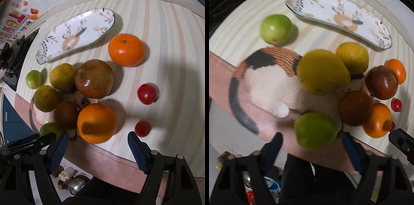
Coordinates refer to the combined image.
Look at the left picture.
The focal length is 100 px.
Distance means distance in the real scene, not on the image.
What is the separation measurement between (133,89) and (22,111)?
41.9 centimetres

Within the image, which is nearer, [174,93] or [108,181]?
[174,93]

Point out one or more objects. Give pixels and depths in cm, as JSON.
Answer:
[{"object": "striped tablecloth", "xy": [178, 79], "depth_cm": 13.0}, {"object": "floral oval plate", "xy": [75, 36], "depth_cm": 21.4}]

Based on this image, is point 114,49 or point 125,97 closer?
point 114,49

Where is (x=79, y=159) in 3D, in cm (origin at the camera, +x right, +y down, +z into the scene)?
(-4.9, 12.7, 18.7)

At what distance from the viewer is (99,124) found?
0.11m

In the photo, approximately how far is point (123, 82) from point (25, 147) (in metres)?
0.18

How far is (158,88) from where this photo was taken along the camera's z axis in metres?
0.14

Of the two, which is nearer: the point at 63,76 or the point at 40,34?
the point at 63,76

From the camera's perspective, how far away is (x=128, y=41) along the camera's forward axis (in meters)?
0.12

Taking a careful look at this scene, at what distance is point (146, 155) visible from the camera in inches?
2.60

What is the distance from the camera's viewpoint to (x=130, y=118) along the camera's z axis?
0.16 meters

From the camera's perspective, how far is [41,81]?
0.24m

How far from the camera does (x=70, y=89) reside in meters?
0.20

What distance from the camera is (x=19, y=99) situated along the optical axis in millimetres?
328

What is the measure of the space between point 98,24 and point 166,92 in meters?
0.22

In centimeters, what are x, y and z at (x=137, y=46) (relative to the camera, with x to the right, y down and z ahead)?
(5.2, -8.4, 12.2)

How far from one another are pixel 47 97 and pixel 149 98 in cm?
18.1
